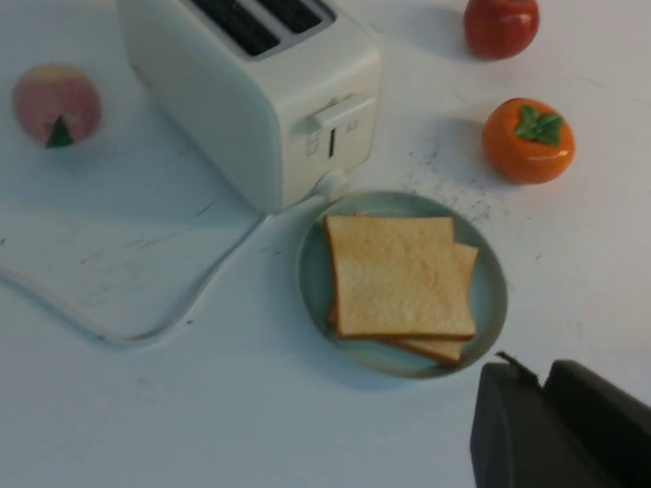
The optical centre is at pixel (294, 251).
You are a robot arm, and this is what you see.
Tell me the x, y and z of the persimmon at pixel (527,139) as seen from the camera, in centimetres, with x right, y down, z forward.
(20.9, -10.1, 55.5)

Estimate the offset from the camera to the toaster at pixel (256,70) in centimetres, expressed along x right, y down, z forward.
(-2.7, -12.4, 41.7)

